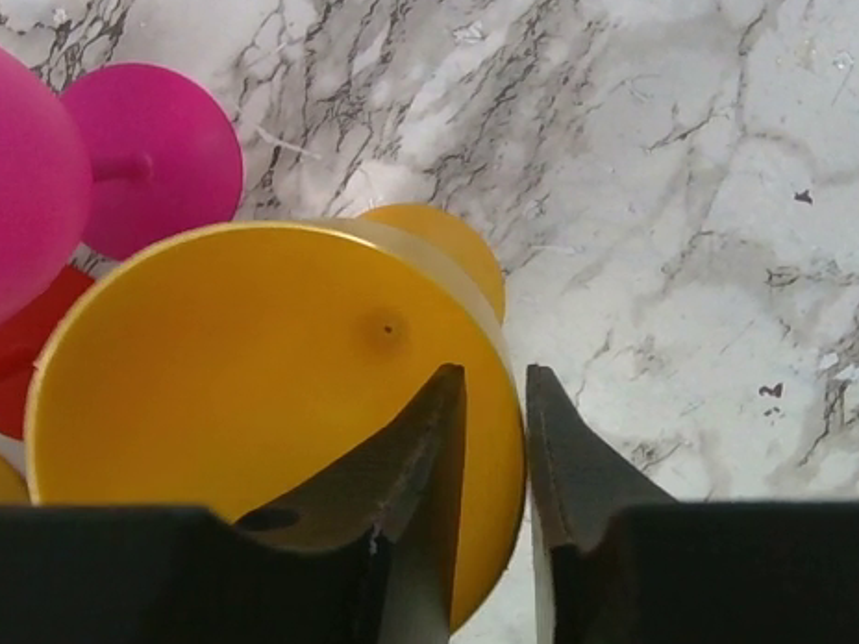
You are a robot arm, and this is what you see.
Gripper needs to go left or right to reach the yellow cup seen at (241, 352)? Left
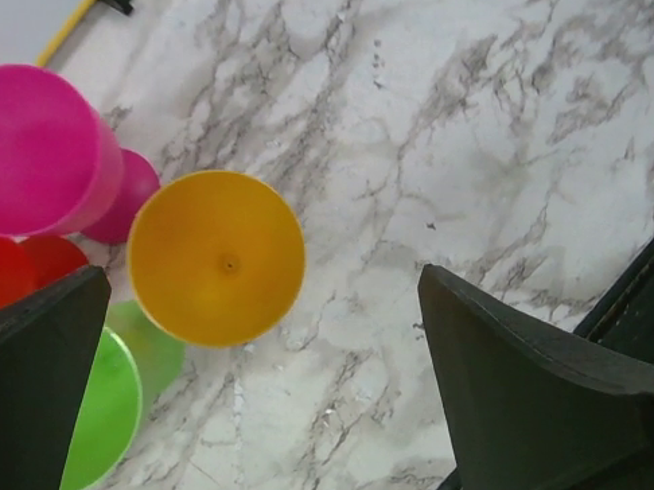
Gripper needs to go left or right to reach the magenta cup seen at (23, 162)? Left
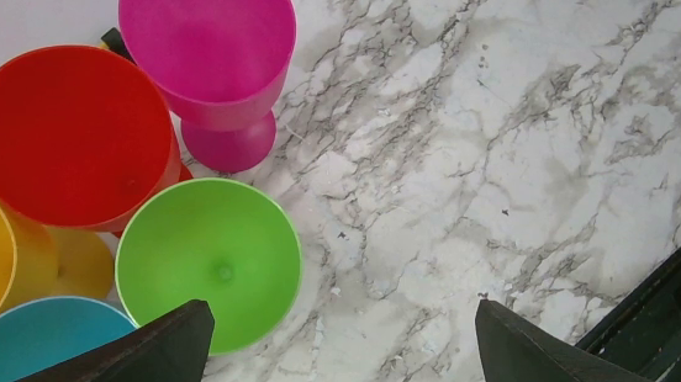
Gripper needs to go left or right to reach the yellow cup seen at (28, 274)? Left
